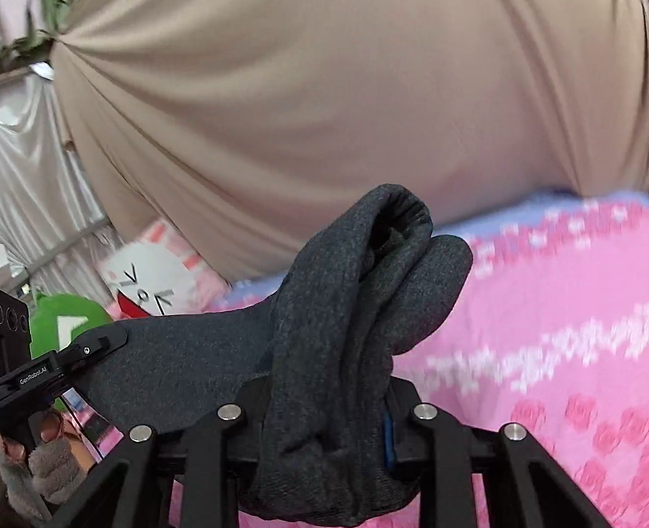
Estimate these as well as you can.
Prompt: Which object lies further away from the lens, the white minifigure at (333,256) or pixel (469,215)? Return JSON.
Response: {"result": null}

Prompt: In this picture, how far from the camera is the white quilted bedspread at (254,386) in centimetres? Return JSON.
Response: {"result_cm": null}

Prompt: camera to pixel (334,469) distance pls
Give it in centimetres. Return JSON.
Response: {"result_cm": 6.9}

